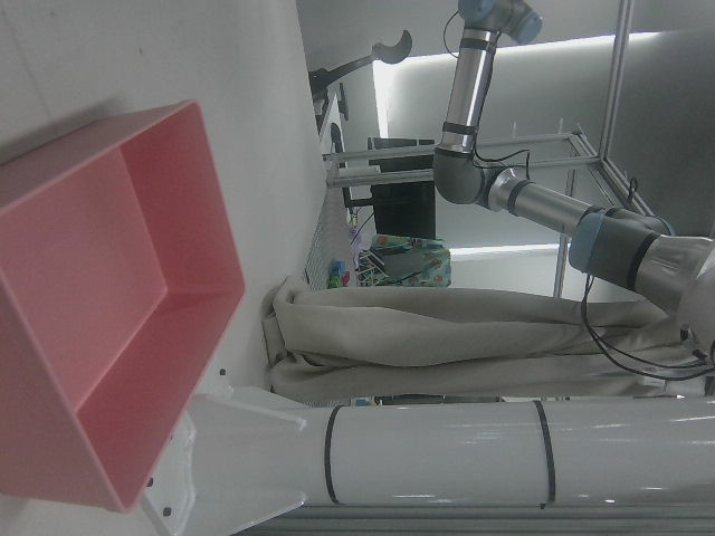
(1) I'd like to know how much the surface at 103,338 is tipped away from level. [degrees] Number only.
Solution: 1
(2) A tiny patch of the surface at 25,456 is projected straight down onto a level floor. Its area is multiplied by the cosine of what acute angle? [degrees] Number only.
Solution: 87
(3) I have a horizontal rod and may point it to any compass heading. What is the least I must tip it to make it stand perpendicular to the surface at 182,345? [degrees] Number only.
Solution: 1
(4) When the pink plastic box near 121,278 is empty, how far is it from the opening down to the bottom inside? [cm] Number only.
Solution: 9.8
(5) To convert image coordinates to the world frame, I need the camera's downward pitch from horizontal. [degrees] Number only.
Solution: 8
